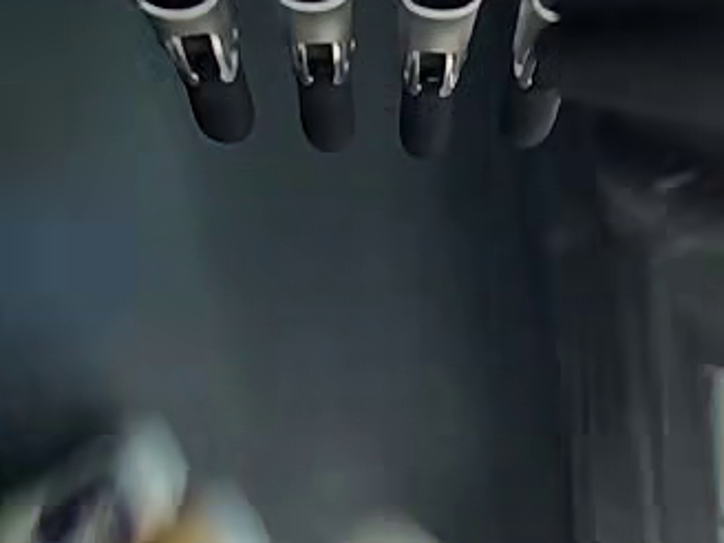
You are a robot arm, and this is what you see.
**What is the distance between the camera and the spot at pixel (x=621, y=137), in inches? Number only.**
2.4

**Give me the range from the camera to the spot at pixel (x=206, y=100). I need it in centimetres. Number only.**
17.3

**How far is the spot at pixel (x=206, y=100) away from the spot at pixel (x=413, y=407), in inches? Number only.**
11.0

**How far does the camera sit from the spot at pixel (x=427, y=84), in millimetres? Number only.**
169

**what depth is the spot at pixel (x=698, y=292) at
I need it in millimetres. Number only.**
61

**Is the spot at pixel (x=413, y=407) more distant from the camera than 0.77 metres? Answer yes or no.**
no

